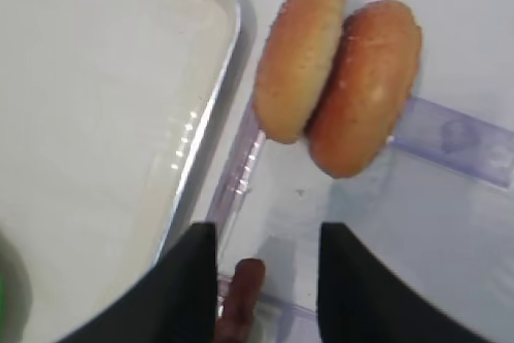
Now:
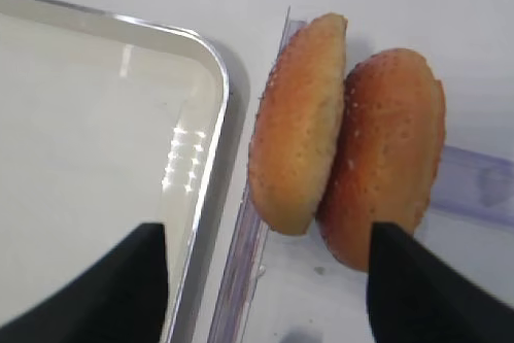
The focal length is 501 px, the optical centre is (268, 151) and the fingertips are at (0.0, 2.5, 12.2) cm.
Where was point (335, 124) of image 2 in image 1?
[333, 46]
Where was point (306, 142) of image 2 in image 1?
[308, 58]
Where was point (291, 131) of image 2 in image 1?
[296, 48]
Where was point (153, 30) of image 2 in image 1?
out of view
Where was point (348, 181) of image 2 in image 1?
[338, 98]
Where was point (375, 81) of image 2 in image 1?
[368, 21]
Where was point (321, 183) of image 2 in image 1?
[316, 94]
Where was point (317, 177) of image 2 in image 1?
[313, 89]
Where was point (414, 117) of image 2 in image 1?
[397, 51]
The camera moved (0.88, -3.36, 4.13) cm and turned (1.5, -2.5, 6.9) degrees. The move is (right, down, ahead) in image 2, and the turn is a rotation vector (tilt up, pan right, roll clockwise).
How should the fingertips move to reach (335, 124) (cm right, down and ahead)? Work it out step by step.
Match in image 1: (333, 46)
Lens distortion: small
Corrected for the turn = (333, 46) rotated by (-1.5, 2.5, -6.9) degrees = (343, 51)
Shift in y = 51 − 124 = -73 px
Pixels from centre = 51 − 151 = -100 px
Depth = (focal length × move down − pixels from centre × move ahead) / shift = (501 × (-3.36) − (-100) × 4.13) / (-73) = (-1683.36 − (-413)) / (-73) = -1270.36 / (-73) = 17.4 cm
Right of the camera = (x − centre x) × depth / focal length = (335 − 268) × 17.4 / 501 = 2.3 cm
Down from the camera = (y − centre y) × depth / focal length = (124 − 151) × 17.4 / 501 = -0.9 cm
Offset = (right, down, depth) − fingertips = (2.3, -0.9, 17.4) − (0.0, 2.5, 12.2) = (2.3, -3.4, 5.2) cm
If I closed now, would that point be between the fingertips? no
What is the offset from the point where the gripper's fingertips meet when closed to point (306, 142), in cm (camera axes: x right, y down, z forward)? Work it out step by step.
Match in image 1: (308, 58)
Lens distortion: small
Corrected for the turn = (308, 58) rotated by (-1.5, 2.5, -6.9) degrees = (319, 66)
Shift in y = 66 − 142 = -76 px
Pixels from centre = 66 − 151 = -85 px
Depth = (focal length × move down − pixels from centre × move ahead) / shift = (501 × (-3.36) − (-85) × 4.13) / (-76) = (-1683.36 − (-351.05)) / (-76) = -1332.31 / (-76) = 17.5 cm
Right of the camera = (x − centre x) × depth / focal length = (306 − 268) × 17.5 / 501 = 1.3 cm
Down from the camera = (y − centre y) × depth / focal length = (142 − 151) × 17.5 / 501 = -0.3 cm
Offset = (right, down, depth) − fingertips = (1.3, -0.3, 17.5) − (0.0, 2.5, 12.2) = (1.3, -2.8, 5.3) cm
If I closed now, would that point be between the fingertips? no
